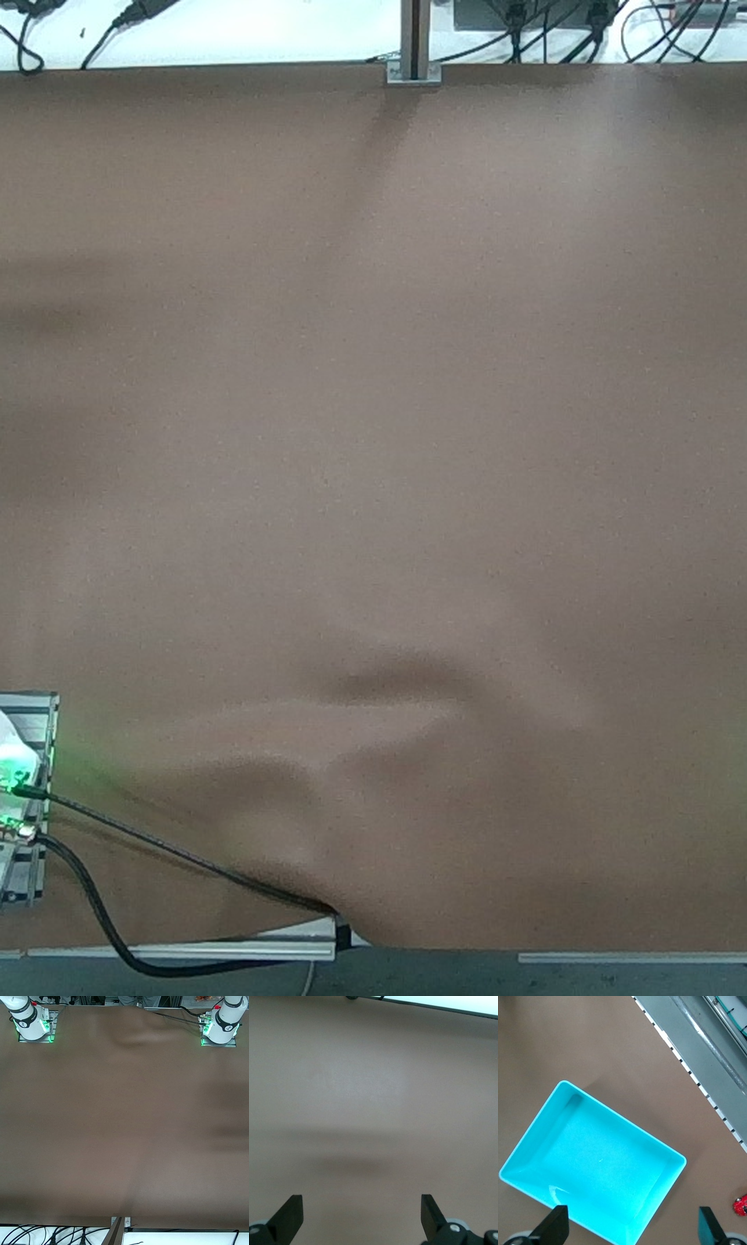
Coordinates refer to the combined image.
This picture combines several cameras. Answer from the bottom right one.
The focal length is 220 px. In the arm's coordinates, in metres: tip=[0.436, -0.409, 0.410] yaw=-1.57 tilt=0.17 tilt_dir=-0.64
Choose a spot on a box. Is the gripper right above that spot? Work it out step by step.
Box: at (523, 1147)
Going straight down, the gripper lands at: (628, 1157)
Error right in the picture: about -0.224 m
Error up in the picture: about 0.034 m
Picture right, in the arm's axes = (cos(yaw), sin(yaw)) = (cos(-1.57), sin(-1.57)) = (0.001, -1.000)
Picture up, in the arm's axes = (-sin(yaw), cos(yaw)) = (1.000, 0.001)
Move = error right * picture right + error up * picture up = -0.224 * (0.001, -1.000) + 0.034 * (1.000, 0.001) = (0.034, 0.224) m
New position = tip + move = (0.436, -0.409) + (0.034, 0.224) = (0.470, -0.185) m
Length of the move = sqrt(0.034^2 + 0.224^2) = 0.227 m
Lined up (within 0.02 m)? 0.227 >= 0.02, so no
